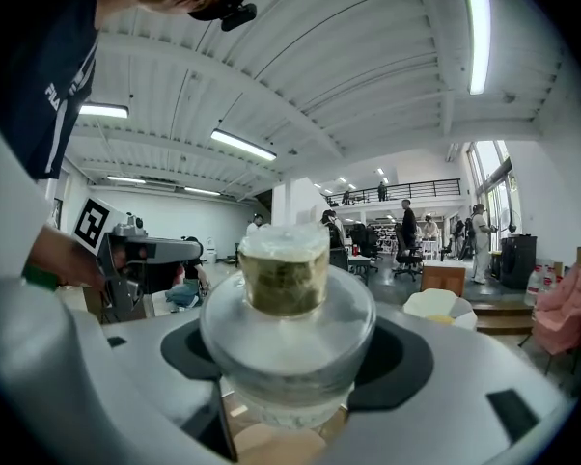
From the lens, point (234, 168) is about 3610 mm away.
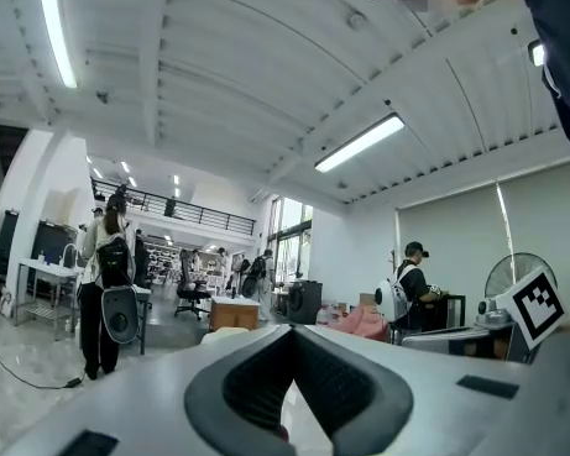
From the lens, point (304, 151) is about 2379 mm away.
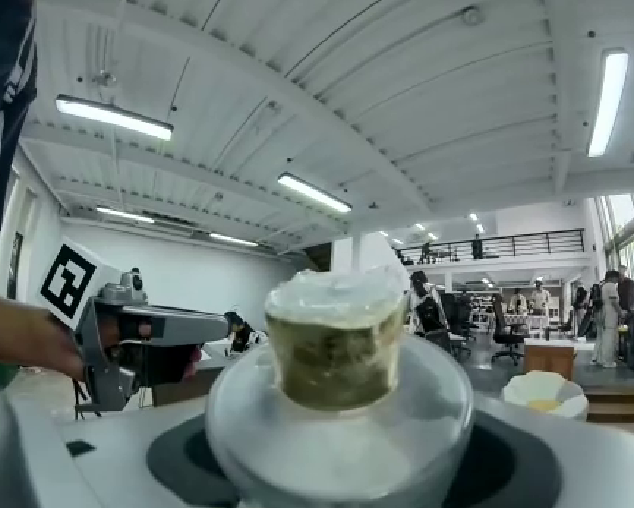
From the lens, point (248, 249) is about 6086 mm away.
